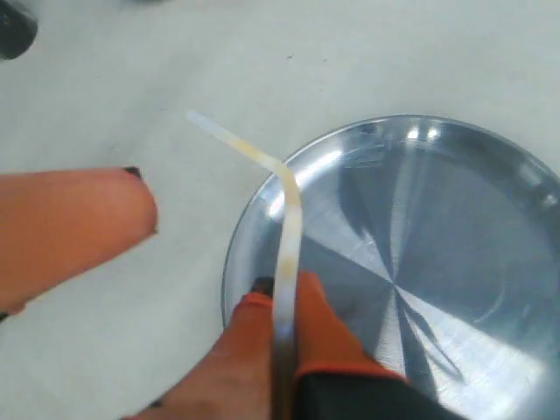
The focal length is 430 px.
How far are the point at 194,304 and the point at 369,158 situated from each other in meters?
0.189

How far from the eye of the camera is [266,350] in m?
0.080

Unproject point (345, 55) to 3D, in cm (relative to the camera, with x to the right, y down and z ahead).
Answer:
(6.1, -12.6, 39.9)

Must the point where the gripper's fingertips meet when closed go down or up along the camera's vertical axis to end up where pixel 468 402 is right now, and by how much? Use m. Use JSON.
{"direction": "down", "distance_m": 0.101}

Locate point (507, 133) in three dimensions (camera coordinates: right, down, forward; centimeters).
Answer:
(17.4, -4.5, 33.0)

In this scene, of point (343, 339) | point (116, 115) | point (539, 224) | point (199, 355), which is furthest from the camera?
point (116, 115)

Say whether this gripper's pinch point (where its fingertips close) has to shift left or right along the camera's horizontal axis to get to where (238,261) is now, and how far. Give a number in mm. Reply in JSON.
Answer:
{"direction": "left", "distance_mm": 34}

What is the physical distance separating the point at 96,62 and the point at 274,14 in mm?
216

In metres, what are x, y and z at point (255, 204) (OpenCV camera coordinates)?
(-0.020, 0.010, 0.360)

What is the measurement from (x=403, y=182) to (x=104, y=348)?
0.287 metres

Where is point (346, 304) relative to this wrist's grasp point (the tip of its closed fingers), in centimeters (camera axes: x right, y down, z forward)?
(4.9, 5.0, 20.3)

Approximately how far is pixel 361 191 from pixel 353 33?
0.518ft

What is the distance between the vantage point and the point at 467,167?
0.326m

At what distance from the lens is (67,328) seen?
0.392 meters

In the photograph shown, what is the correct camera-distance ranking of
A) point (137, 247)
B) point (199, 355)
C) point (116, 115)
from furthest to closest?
point (116, 115) > point (137, 247) > point (199, 355)

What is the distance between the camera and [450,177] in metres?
0.329

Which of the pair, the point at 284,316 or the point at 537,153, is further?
the point at 537,153

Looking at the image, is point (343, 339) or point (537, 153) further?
point (537, 153)

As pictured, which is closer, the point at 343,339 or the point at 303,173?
the point at 343,339

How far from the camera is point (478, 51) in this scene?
36.0 centimetres

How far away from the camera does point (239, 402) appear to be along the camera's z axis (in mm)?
63

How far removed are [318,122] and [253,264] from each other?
0.137 m

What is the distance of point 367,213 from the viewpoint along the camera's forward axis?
34.0 centimetres

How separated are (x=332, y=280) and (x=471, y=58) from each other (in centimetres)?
21.6

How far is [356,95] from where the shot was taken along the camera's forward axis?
381mm

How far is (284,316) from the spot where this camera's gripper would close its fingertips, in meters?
0.019

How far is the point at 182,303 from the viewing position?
0.365m
